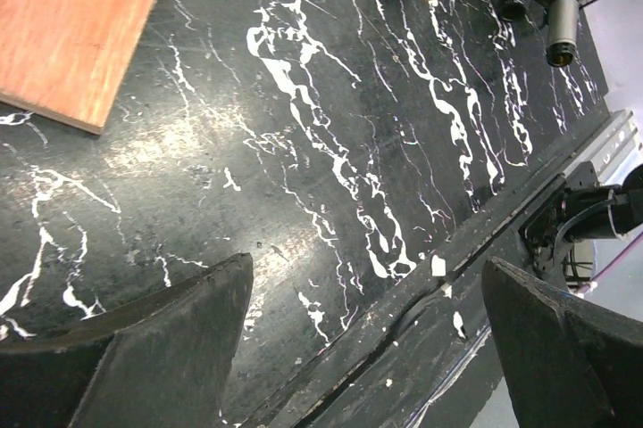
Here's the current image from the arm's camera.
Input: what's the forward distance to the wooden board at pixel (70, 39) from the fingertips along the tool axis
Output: 10.4 centimetres.
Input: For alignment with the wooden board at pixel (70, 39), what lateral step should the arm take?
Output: Left by 14.5 centimetres.
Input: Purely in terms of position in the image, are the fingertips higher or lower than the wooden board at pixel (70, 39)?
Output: Lower.
